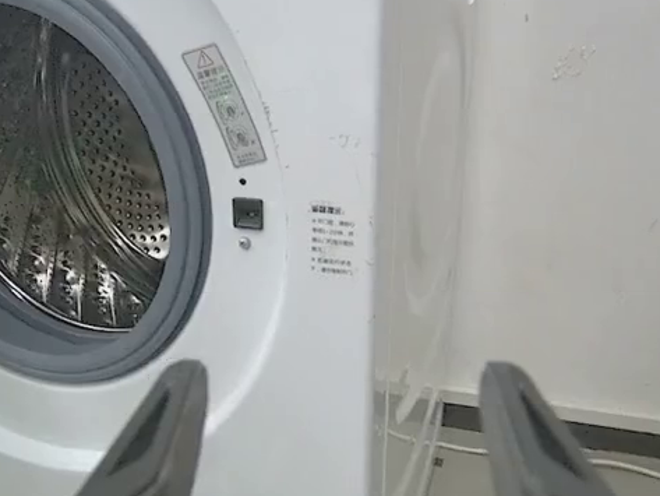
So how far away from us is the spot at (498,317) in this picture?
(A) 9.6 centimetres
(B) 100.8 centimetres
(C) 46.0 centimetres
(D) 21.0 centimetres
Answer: (B)
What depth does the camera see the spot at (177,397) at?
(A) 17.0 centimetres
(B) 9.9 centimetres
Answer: (B)
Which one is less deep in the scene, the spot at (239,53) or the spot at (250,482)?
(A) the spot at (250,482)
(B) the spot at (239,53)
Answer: (B)
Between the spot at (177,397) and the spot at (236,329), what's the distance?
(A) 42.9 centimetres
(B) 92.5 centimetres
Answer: (A)
